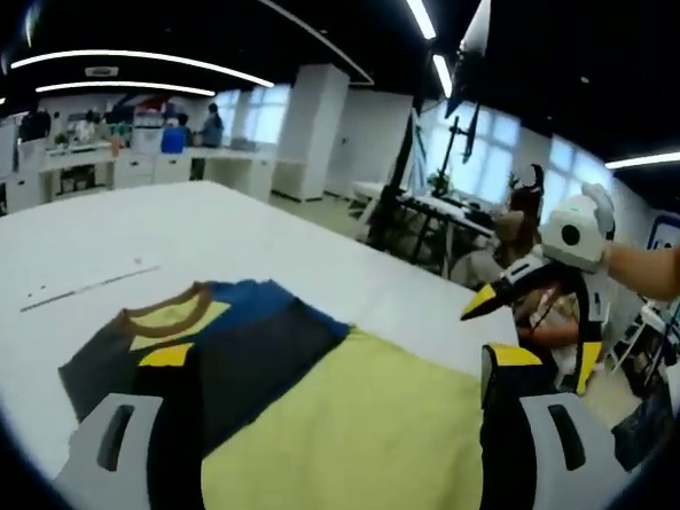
Distance, the spot at pixel (326, 408) to the white table at (134, 222)? Roughly is fine.
=> about 55 centimeters
Report the depth value at the stand at (397, 179). Roughly is fine.
=> about 74 centimeters
Which one is less deep in the scene, the brown collar at (169, 311) or the white table at (134, 222)?
=> the brown collar
If you measured straight from the brown collar at (169, 311) to the spot at pixel (150, 252) with a ruler, what would you get? Roughly is fine.
=> about 18 centimeters
